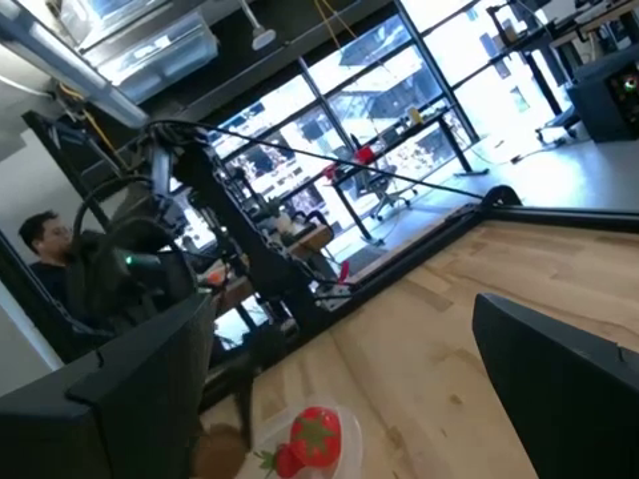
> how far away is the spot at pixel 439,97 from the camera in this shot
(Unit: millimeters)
4229 millimeters
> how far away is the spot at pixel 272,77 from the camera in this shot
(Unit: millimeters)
4132 millimeters
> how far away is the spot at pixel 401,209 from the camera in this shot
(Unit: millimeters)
4397 millimeters
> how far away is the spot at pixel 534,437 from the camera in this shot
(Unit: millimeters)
85 millimeters
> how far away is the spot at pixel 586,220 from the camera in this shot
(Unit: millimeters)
550 millimeters
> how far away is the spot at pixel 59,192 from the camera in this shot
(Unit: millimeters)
3401 millimeters
